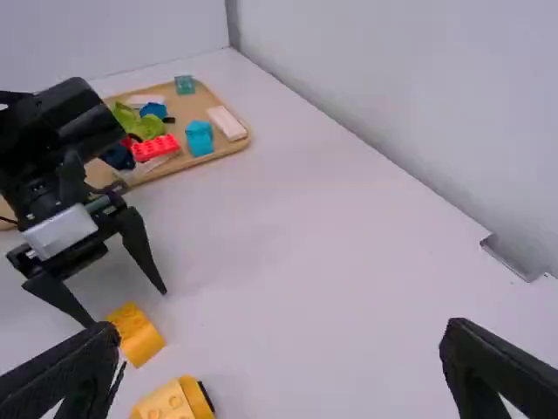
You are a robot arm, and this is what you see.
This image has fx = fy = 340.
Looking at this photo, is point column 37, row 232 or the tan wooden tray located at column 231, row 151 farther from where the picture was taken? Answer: The tan wooden tray located at column 231, row 151, by depth.
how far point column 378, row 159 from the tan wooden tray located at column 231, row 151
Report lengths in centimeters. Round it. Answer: My estimate is 22 cm.
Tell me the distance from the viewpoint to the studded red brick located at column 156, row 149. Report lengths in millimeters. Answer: The studded red brick located at column 156, row 149 sits about 487 mm away.
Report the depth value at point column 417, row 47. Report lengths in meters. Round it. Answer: About 0.43 m from the camera.
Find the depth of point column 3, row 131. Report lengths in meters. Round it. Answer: 0.28 m from the camera.
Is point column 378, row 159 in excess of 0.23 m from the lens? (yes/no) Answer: Yes.
